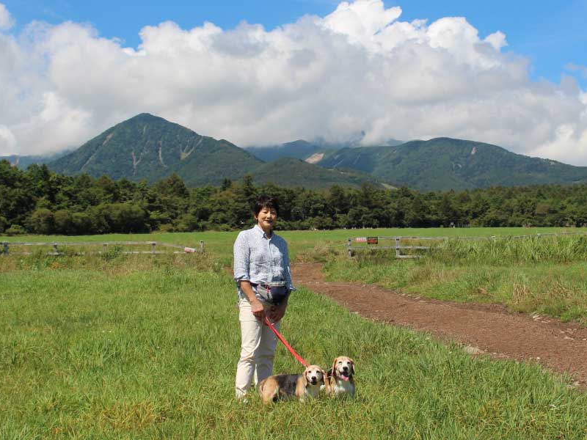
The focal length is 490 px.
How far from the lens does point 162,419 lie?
13.0 ft

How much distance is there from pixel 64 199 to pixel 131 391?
223 feet

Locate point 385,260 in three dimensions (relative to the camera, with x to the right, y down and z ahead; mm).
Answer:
(3668, 1627, 19862)

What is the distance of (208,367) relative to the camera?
544 cm

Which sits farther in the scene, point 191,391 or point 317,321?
point 317,321

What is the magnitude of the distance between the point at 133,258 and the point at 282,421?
17985 mm

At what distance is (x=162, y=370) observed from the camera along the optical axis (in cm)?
522

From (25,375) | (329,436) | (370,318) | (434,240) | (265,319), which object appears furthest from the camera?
(434,240)

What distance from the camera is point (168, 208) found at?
257ft

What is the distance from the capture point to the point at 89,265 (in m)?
19.3

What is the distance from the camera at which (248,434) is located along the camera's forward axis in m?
3.61

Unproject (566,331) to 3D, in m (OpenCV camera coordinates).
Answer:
(4.53, 1.86, 8.37)

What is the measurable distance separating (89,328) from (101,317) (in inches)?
34.6

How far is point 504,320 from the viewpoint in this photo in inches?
354

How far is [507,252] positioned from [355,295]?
7.94m

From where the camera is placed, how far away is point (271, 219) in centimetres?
434

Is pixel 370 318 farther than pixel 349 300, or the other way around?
pixel 349 300

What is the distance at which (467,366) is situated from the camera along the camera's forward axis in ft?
17.3

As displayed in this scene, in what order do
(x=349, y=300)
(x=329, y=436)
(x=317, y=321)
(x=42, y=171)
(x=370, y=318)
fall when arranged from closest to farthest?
(x=329, y=436), (x=317, y=321), (x=370, y=318), (x=349, y=300), (x=42, y=171)

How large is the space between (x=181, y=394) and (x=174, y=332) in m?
2.74

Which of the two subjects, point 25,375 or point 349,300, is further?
point 349,300

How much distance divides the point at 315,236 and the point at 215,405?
45718 mm

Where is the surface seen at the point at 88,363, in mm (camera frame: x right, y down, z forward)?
(-2340, 1637, 5580)
